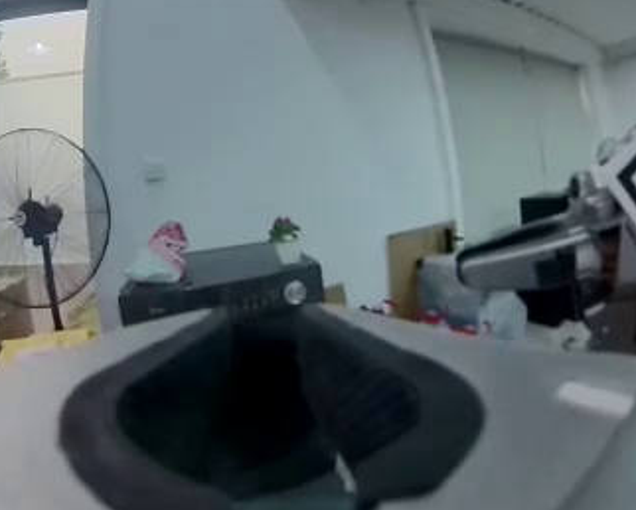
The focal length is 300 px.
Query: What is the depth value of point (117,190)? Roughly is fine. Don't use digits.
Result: One hundred twenty-four centimetres
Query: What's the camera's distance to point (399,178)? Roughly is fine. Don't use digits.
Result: One hundred eighty-nine centimetres
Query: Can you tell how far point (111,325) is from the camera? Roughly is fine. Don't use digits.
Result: One hundred thirty-five centimetres
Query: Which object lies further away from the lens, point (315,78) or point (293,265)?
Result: Point (315,78)
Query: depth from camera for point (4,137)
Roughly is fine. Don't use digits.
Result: Seventy-eight centimetres
